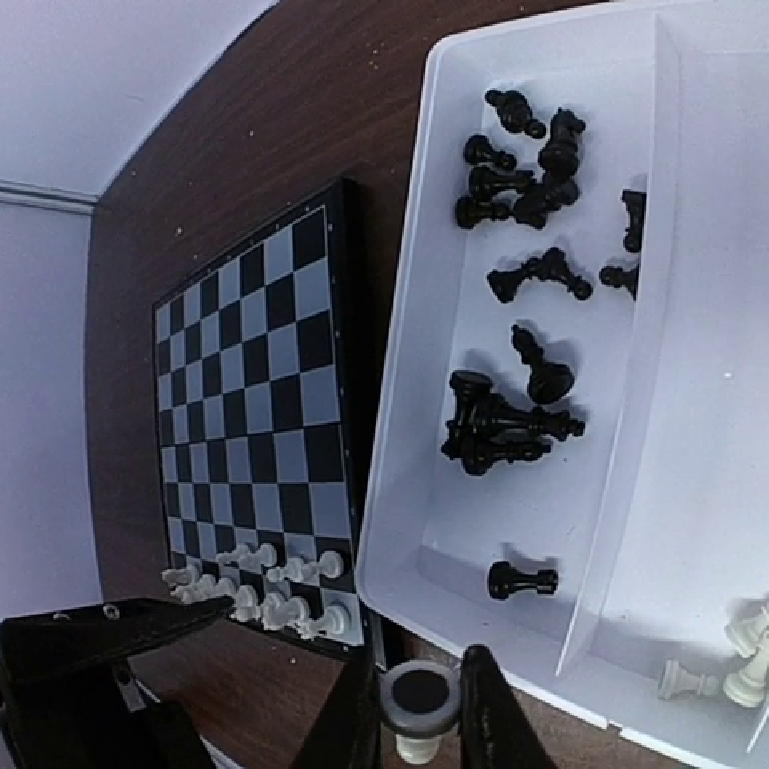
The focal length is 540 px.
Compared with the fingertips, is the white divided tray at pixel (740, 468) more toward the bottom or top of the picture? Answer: The white divided tray at pixel (740, 468) is closer to the top edge than the fingertips.
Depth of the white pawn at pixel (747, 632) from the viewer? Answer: Its depth is about 155 mm.
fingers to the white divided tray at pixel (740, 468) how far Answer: Approximately 142 mm.
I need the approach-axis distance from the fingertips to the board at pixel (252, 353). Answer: Around 267 mm forward.
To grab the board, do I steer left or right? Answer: Hmm, left.
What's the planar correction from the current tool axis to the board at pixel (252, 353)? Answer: It's 109 mm left and 38 mm down in the gripper's frame.
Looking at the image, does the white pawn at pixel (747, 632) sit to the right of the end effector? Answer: Yes
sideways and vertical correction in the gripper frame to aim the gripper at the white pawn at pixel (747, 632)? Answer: Shift 118 mm right and 58 mm down.
